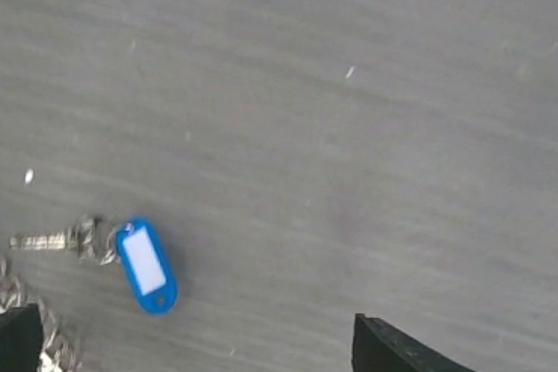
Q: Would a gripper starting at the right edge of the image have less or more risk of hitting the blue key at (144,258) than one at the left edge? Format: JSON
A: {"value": "less"}
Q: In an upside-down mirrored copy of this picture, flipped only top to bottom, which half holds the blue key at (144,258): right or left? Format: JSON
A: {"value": "left"}
